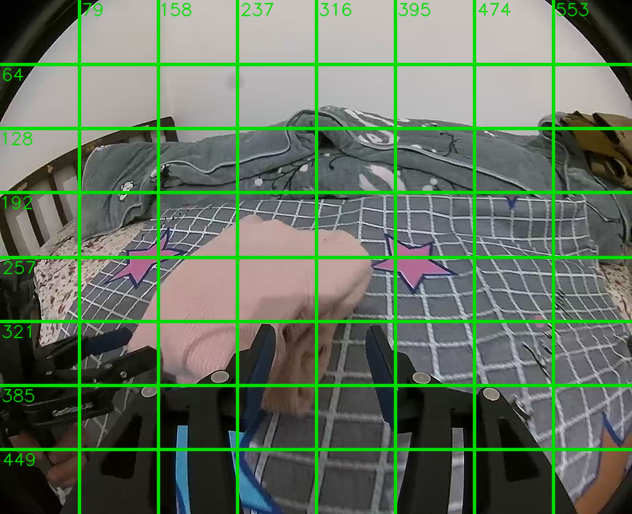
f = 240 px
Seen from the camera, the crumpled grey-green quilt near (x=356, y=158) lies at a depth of 18.5 in.
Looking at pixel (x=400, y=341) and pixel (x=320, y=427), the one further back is pixel (x=400, y=341).
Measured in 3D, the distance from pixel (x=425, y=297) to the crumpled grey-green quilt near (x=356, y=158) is 13.2 in.
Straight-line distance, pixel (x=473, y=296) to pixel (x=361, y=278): 5.8 in.
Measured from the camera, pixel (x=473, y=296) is 9.9 in away.
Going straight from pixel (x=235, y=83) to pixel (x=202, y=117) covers 9.6 in.
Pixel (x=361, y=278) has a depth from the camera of 9.6 in.
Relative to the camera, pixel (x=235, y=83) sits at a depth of 29.2 in.
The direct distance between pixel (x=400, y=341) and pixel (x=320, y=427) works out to 4.4 in.
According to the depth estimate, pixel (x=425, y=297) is 10.6 in from the camera.
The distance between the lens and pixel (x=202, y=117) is 34.3 in.
